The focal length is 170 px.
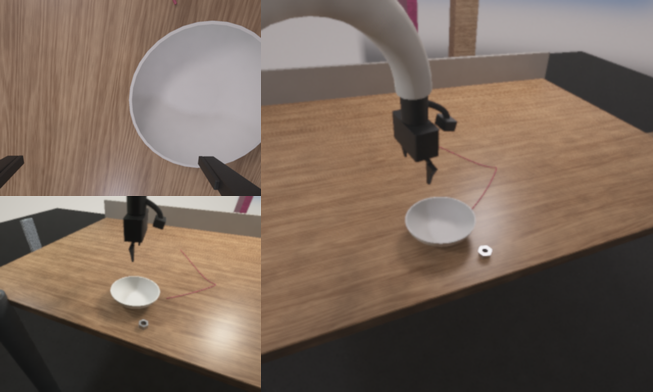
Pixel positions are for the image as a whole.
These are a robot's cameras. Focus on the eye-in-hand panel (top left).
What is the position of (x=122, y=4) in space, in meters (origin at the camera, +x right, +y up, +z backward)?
(-0.009, 0.112, -0.204)

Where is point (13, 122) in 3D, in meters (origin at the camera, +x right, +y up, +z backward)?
(-0.170, -0.036, -0.249)

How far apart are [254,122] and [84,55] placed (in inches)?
8.69

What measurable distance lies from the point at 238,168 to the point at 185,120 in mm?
108

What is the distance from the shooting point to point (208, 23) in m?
0.165

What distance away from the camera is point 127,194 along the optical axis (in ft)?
0.870

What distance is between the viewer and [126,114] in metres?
0.235

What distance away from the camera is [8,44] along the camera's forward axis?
22.4 centimetres

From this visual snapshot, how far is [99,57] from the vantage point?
0.220 metres

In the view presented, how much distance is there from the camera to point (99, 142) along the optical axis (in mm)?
248

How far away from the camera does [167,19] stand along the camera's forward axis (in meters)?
0.205

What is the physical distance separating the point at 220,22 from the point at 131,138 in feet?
0.570

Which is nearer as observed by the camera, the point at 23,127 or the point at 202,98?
the point at 202,98

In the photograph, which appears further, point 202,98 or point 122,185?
point 122,185

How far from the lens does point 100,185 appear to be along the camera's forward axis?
0.264m

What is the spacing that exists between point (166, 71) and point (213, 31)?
0.065 meters

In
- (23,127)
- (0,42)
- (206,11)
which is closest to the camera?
(206,11)
